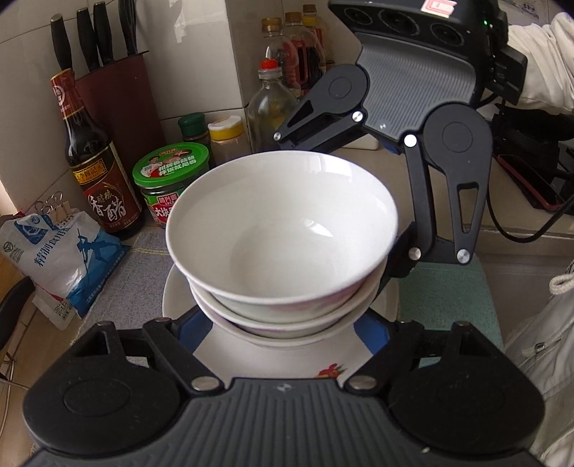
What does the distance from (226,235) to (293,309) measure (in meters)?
0.073

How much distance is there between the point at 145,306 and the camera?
0.245 meters

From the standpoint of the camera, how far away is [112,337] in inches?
3.03

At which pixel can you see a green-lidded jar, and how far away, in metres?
(172, 180), 0.277 metres

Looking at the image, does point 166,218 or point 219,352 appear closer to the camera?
point 219,352

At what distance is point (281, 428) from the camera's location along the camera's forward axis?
0.044m

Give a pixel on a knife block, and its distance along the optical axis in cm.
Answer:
(118,90), 26.7 cm

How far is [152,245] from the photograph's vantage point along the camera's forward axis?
0.311m

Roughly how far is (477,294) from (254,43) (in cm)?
44.6

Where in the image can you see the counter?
(520, 230)

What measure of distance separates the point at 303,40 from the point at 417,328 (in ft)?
1.690

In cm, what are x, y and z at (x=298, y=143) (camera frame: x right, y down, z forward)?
(1.1, -7.3, 19.1)

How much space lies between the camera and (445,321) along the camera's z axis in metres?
0.201

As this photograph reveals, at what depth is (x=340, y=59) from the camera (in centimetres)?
61.0

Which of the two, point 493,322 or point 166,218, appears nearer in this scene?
point 493,322

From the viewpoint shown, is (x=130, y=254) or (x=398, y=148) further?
(x=130, y=254)

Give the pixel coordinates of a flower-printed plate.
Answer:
(287,356)

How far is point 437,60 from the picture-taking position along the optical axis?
4.04 inches

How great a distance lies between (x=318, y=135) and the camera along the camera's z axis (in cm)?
17.2

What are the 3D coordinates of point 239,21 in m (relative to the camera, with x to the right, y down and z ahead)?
(-0.063, -0.314, 0.281)

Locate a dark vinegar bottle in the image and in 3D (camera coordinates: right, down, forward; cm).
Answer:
(97,158), at (-22.1, -9.8, 25.0)

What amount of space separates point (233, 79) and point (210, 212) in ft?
0.906
